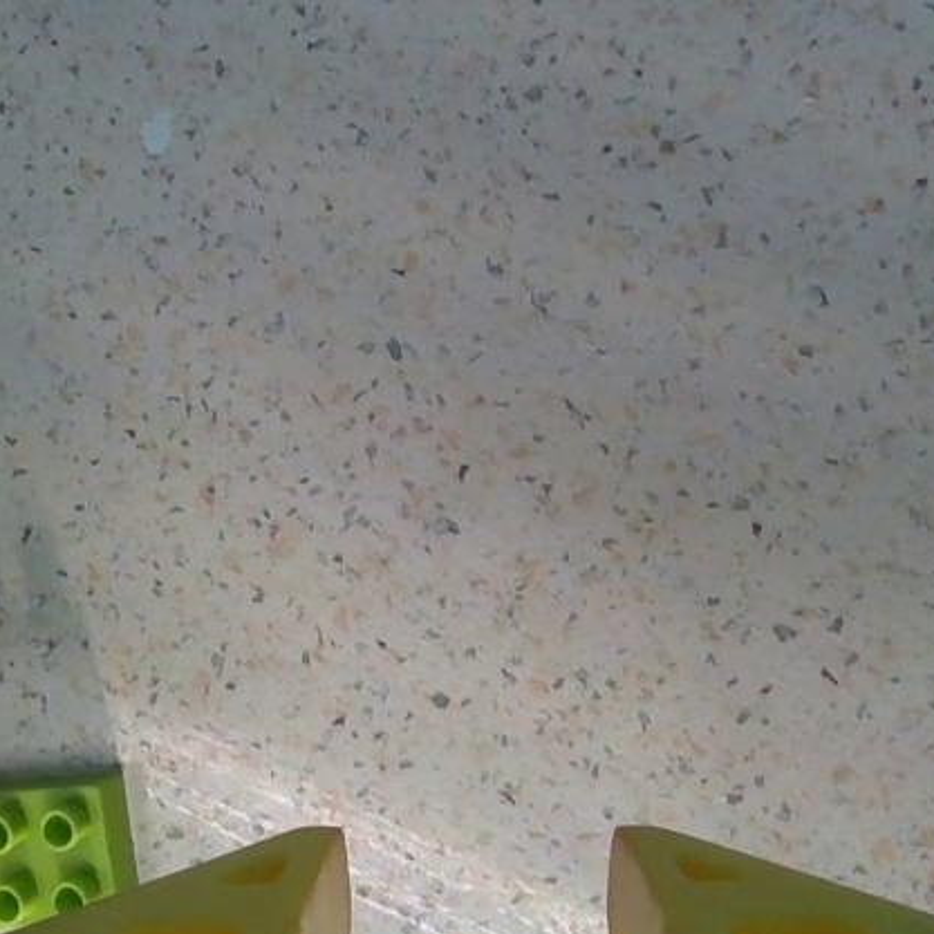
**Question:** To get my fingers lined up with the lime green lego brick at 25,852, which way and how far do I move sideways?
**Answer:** Close to 101 mm to the left.

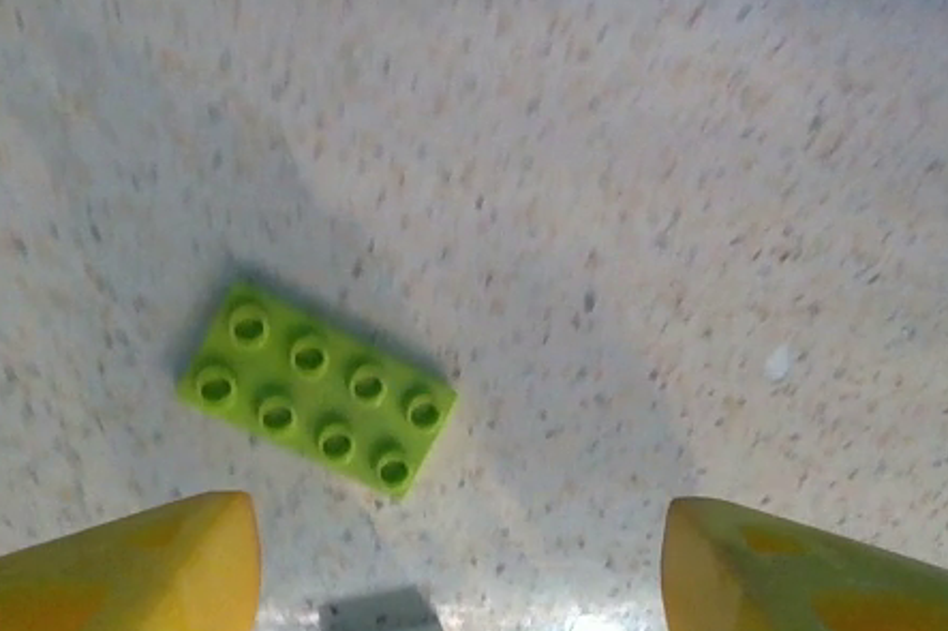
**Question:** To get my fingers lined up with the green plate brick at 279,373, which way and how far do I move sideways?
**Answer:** Close to 43 mm to the left.

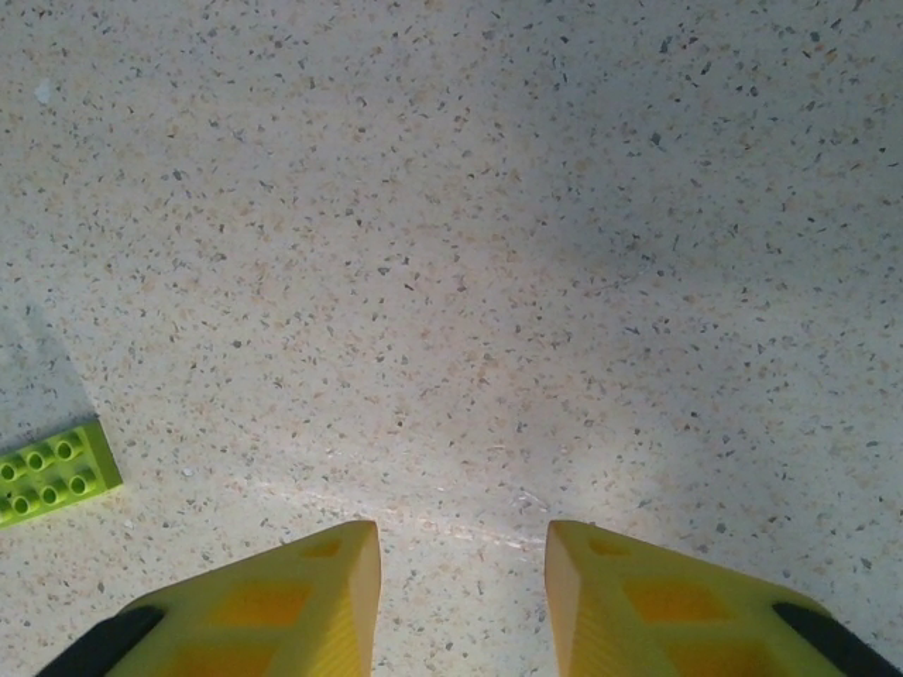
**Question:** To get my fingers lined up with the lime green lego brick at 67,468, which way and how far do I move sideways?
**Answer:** Close to 172 mm to the left.

